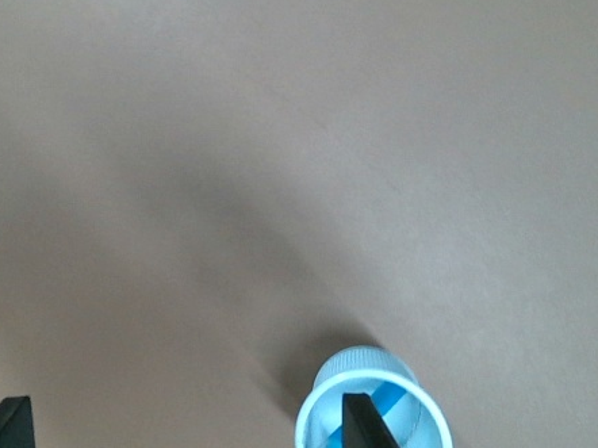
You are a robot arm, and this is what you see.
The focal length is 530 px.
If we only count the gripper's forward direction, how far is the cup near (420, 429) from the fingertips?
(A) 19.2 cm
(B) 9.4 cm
(A) 19.2 cm
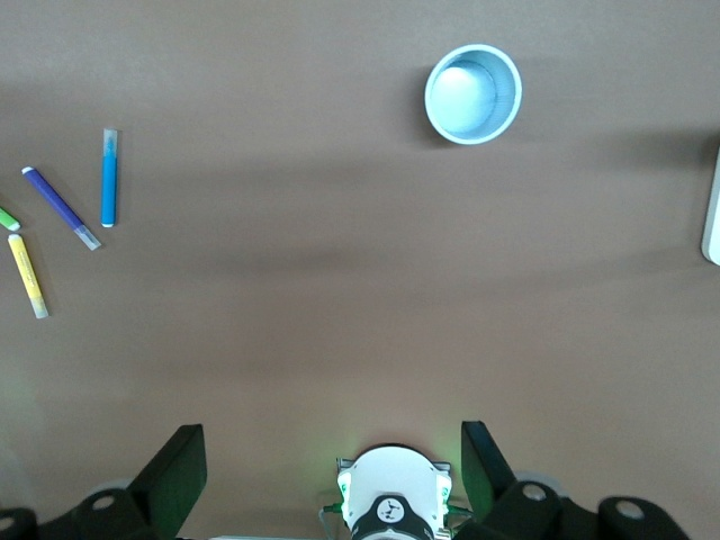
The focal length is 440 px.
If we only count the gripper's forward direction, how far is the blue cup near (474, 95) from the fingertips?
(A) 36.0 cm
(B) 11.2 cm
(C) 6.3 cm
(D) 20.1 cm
(A) 36.0 cm
